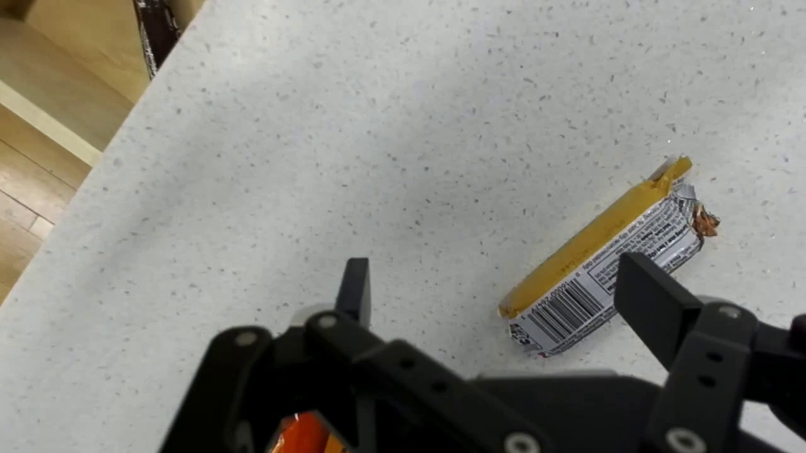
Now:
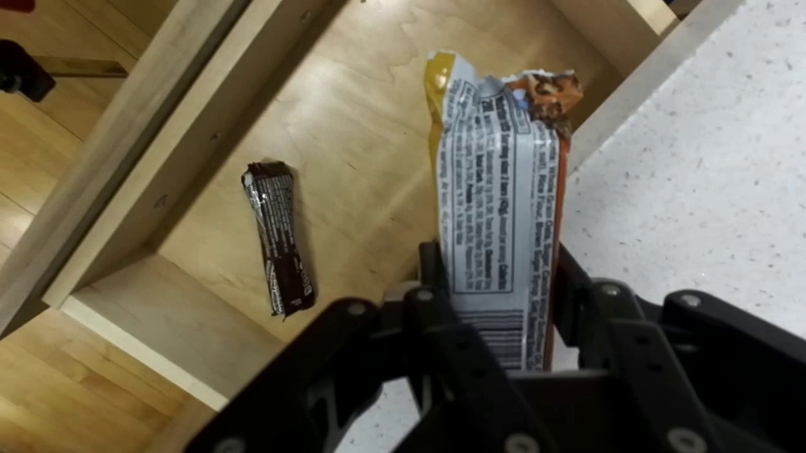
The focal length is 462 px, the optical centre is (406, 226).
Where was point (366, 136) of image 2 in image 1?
out of view
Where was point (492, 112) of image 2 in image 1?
out of view
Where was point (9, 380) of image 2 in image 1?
out of view
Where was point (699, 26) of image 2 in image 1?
out of view
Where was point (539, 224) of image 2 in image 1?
moved
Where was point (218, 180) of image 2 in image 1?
out of view
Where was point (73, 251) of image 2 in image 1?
out of view
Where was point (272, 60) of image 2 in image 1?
out of view
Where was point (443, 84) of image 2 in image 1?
out of view
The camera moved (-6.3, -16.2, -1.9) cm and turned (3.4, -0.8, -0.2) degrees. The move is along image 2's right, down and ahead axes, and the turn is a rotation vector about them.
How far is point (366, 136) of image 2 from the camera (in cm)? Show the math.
Match in image 1: out of view, so can't triangulate
Depth by eye ≈ 34.7 cm
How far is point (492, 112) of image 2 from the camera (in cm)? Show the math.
Match in image 1: out of view, so can't triangulate
Depth by eye ≈ 13.7 cm
